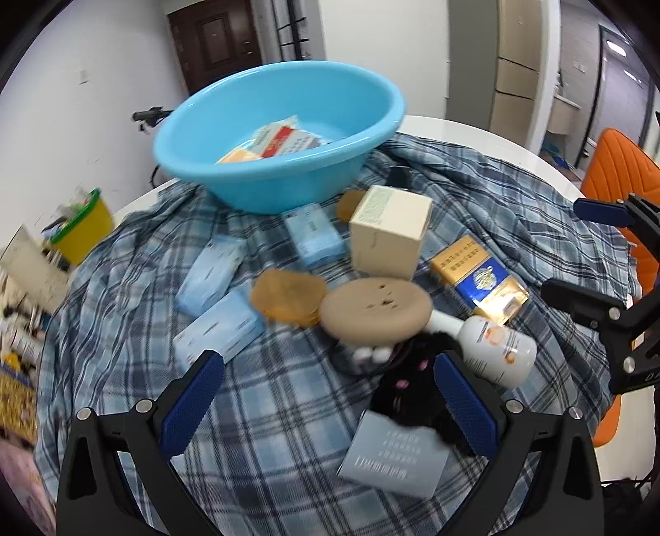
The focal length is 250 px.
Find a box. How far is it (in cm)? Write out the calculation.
Location: (390, 220)
Endpoints: (350, 223), (422, 242)
Span in the image = √((422 − 350)² + (242 − 223)²) = 74 px
Physical span ≈ 5.6 cm
Depth = focal length × physical span / span in the image = 250 × 5.6 / 74 = 18.9 cm
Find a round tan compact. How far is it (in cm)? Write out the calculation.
Location: (370, 311)
Endpoints: (319, 312), (431, 311)
Span in the image = √((431 − 319)² + (312 − 311)²) = 112 px
Physical span ≈ 7.7 cm
Depth = focal length × physical span / span in the image = 250 × 7.7 / 112 = 17.2 cm
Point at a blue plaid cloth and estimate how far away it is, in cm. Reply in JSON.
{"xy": [264, 454], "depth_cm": 14.6}
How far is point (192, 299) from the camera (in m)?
0.21
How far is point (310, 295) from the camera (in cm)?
20.7
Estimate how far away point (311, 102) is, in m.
0.34
